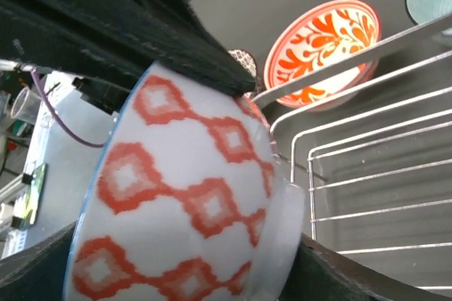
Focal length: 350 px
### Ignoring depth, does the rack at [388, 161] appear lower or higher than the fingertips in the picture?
Higher

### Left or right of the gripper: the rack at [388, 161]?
Right

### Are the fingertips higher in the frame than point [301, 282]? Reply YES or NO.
YES

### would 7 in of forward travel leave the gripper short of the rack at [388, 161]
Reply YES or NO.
NO

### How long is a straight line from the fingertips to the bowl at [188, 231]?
6.5 cm

